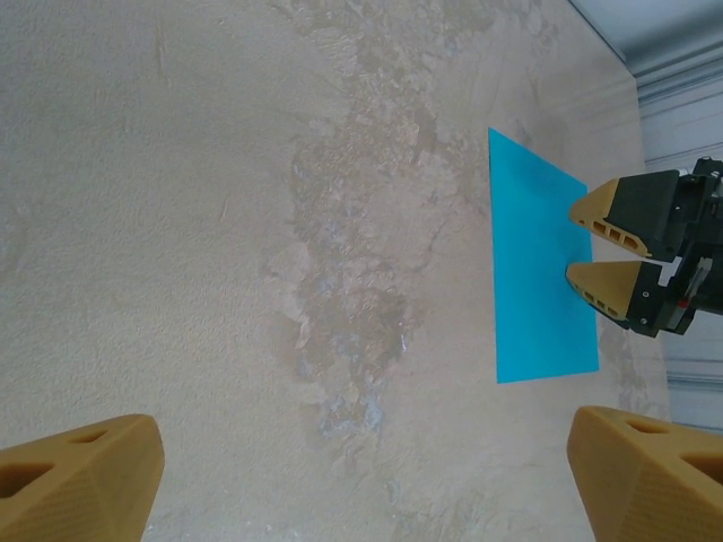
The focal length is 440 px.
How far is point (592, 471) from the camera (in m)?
0.09
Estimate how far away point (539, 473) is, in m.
0.34
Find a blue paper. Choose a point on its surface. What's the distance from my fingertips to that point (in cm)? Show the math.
Where the fingertips would meet: pixel (360, 428), depth ≈ 9.4 cm
Blue paper: pixel (546, 324), depth ≈ 37.6 cm
Ahead = object depth - fingertip depth = 37.6 - 9.4 = 28.2 cm
Right of the fingertips ≈ 16.1 cm
Down from the fingertips ≈ 1.4 cm
Straight-line distance = √(ahead² + right² + down²) = √(28.2² + 16.1² + 1.4²) = 32.5 cm
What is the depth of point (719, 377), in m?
0.61
